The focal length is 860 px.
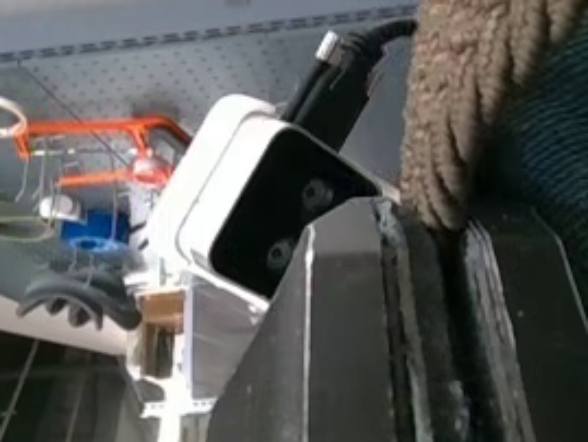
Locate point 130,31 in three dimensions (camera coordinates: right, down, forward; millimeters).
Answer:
(-173, -203, 930)

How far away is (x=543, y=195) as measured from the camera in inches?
3.72

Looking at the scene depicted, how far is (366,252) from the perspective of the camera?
0.247 ft

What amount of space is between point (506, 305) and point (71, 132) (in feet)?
3.23

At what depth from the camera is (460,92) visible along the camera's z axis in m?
0.08

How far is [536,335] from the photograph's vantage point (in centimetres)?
6.6

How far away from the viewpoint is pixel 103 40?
930mm

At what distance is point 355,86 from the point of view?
225 millimetres

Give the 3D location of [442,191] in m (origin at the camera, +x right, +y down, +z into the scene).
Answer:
(0.014, -0.003, 0.082)

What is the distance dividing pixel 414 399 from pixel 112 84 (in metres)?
0.96

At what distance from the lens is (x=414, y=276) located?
0.246 feet

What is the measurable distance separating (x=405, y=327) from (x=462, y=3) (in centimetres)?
3.0

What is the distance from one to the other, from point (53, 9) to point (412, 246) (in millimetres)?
964

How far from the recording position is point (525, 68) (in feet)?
0.24

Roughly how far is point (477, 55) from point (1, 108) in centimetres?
100.7

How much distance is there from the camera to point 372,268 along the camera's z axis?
73 mm

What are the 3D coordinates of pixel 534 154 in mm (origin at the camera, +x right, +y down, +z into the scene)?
(28, -8, 96)
